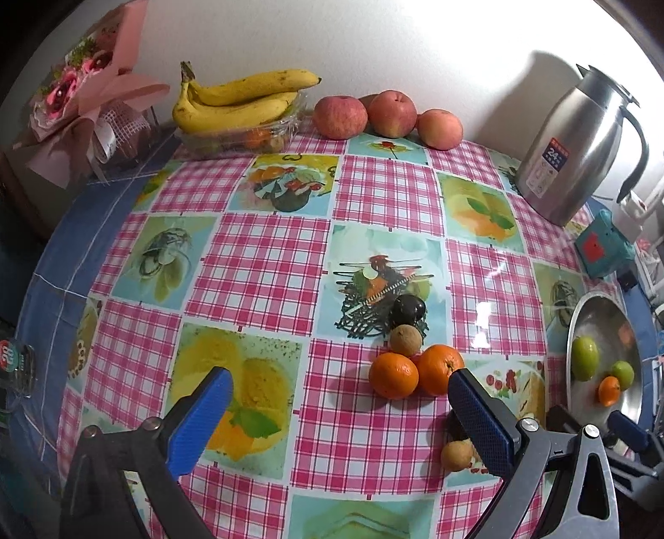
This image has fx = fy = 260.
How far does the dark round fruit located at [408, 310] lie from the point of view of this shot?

20.0 centimetres.

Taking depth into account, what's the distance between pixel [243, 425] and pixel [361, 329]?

12.6 centimetres.

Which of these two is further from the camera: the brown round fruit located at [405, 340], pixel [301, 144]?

Pixel [301, 144].

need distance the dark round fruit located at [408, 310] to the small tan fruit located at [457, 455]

12.4 centimetres.

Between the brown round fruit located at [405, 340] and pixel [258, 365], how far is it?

11.8 centimetres.

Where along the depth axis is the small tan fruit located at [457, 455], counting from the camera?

13.7 centimetres.

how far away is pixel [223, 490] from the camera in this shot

13.4 centimetres.

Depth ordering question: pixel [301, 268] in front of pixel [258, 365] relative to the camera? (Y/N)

N.

